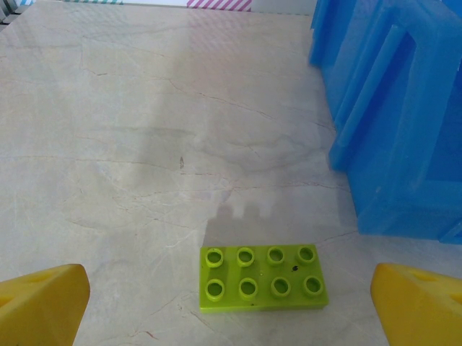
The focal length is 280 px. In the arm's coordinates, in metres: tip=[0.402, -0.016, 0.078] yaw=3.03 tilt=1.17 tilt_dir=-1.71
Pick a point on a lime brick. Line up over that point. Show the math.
Lime brick: at (261, 277)
Going straight down, the gripper lands at: (222, 325)
Error right in the image: about 0.020 m
Error up in the image: about 0.019 m
Image right, in the arm's axes = (cos(yaw), sin(yaw)) = (cos(3.03), sin(3.03)) = (-0.994, 0.111)
Image up, in the arm's axes = (-sin(yaw), cos(yaw)) = (-0.111, -0.994)
Move = error right * image right + error up * image up = 0.020 * (-0.994, 0.111) + 0.019 * (-0.111, -0.994) = (-0.022, -0.017) m
Goal = tip + move = (0.402, -0.016) + (-0.022, -0.017) = (0.380, -0.033) m
Distance to move = sqrt((-0.022)^2 + (-0.017)^2) = 0.028 m
Lined up already (within 0.02 m)? 0.028 >= 0.02, so no
